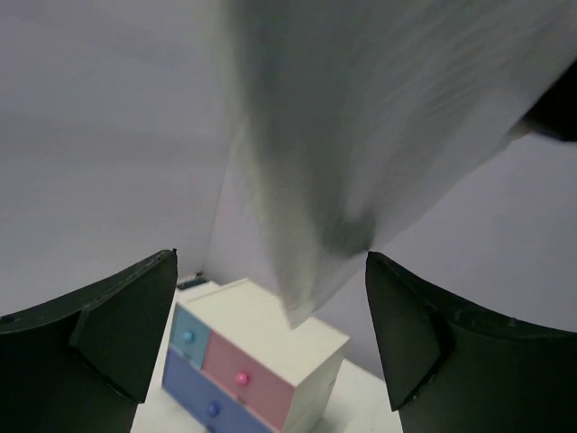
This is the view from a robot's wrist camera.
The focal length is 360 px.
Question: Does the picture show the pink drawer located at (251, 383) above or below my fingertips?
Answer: Below.

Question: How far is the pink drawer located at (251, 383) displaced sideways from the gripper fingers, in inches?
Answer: 1.4 inches to the left.

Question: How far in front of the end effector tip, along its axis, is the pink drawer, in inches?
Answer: Around 1.9 inches.

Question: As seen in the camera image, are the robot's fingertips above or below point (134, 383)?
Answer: Above.

